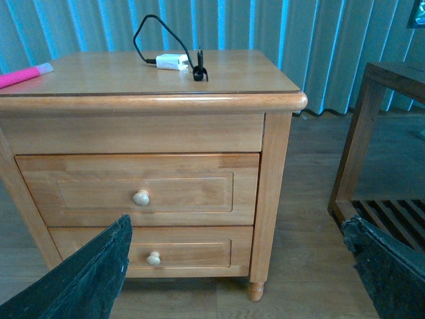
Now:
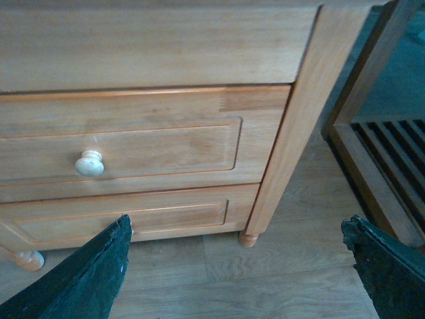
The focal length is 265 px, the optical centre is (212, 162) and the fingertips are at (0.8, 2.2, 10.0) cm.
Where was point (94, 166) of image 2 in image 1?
[144, 198]
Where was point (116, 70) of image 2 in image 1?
[164, 143]
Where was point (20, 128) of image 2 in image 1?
[109, 173]
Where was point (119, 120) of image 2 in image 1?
[162, 171]
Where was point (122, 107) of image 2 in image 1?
[164, 163]
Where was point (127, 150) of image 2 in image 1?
[164, 191]
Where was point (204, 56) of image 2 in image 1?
[208, 137]
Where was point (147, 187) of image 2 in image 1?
[173, 221]
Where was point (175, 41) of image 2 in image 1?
[194, 129]
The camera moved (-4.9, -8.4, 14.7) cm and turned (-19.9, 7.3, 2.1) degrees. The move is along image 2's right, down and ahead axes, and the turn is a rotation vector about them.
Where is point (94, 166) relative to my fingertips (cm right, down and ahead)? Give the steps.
Same point in image 1: (144, 198)
Lens distortion: small
Corrected for the turn = (144, 198) rotated by (19.9, -7.3, -2.1) degrees = (105, 108)
Shift in y = 108 - 166 = -58 px
Pixels from centre = 108 - 162 = -54 px
Depth = (focal length * move down - pixels from centre * move ahead) / shift = (265 * (-8.4) - (-54) * 14.7) / (-58) = (-2226 - (-793.8)) / (-58) = -1432.2 / (-58) = 24.7 cm
Right of the camera ~ -11.2 cm
Down from the camera ~ 0.3 cm
Offset = (right, down, depth) - fingertips = (-11.2, 0.3, 24.7) - (0.8, 2.2, 10.0) = (-12.0, -1.9, 14.7) cm
Would closing now pinch that exact spot? no
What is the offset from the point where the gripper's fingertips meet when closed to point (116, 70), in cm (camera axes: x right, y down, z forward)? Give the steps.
Same point in image 1: (164, 143)
Lens distortion: small
Corrected for the turn = (164, 143) rotated by (19.9, -7.3, -2.1) degrees = (119, 44)
Shift in y = 44 - 70 = -26 px
Pixels from centre = 44 - 162 = -118 px
Depth = (focal length * move down - pixels from centre * move ahead) / shift = (265 * (-8.4) - (-118) * 14.7) / (-26) = (-2226 - (-1734.6)) / (-26) = -491.4 / (-26) = 18.9 cm
Right of the camera = (x - centre x) * depth / focal length = (116 - 212) * 18.9 / 265 = -6.8 cm
Down from the camera = (y - centre y) * depth / focal length = (70 - 162) * 18.9 / 265 = -6.6 cm
Offset = (right, down, depth) - fingertips = (-6.8, -6.6, 18.9) - (0.8, 2.2, 10.0) = (-7.6, -8.8, 8.9) cm
Would closing now pinch that exact spot? no
